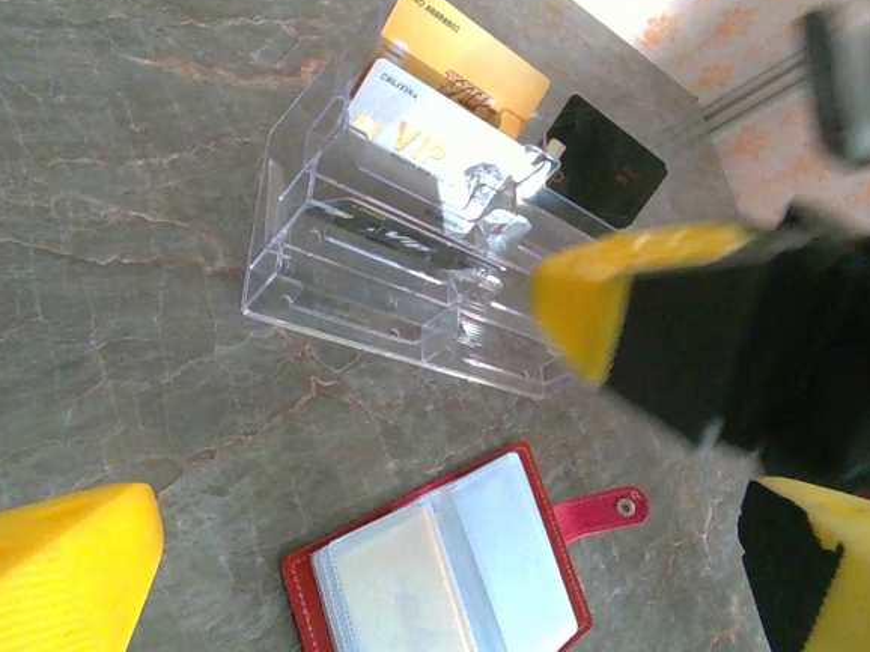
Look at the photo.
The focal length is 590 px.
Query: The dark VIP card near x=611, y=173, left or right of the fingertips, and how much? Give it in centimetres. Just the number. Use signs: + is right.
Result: 8.9
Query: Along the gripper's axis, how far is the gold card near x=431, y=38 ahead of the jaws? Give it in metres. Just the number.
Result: 0.198
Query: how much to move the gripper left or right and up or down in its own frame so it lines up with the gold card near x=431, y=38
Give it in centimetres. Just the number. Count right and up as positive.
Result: [-0.7, 6.0]
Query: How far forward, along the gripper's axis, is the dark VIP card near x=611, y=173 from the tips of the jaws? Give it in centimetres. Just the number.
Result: 25.0
